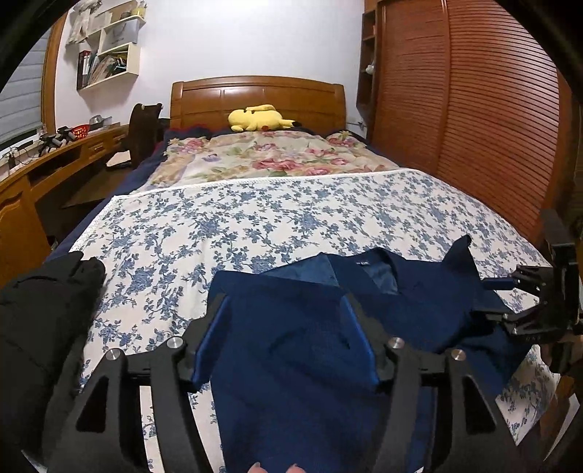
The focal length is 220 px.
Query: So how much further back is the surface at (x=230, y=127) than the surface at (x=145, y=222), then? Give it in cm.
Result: 95.2 centimeters
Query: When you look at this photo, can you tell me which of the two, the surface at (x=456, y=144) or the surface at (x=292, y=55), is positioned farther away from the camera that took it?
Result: The surface at (x=292, y=55)
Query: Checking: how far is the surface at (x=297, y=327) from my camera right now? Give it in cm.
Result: 25.9 centimeters
